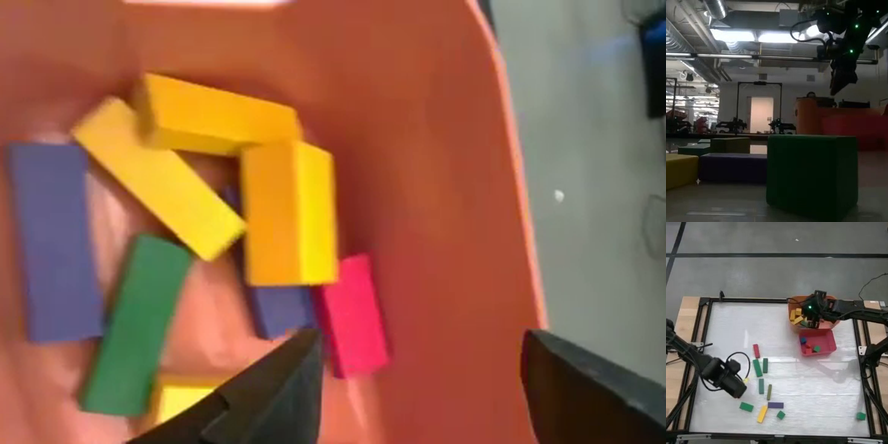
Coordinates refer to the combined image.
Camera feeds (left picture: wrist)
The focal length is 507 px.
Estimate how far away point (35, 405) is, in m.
0.20
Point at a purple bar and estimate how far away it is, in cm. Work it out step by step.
Position in the image: (52, 236)
Endpoints: (45, 143), (67, 341)
Span in pixels = √((67 - 45)² + (341 - 143)²) = 199 px
Real span ≈ 7.6 cm
Depth = focal length × real span / span in pixels = 507 × 7.6 / 199 = 19.4 cm
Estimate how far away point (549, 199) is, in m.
1.82
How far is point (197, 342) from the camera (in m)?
0.23
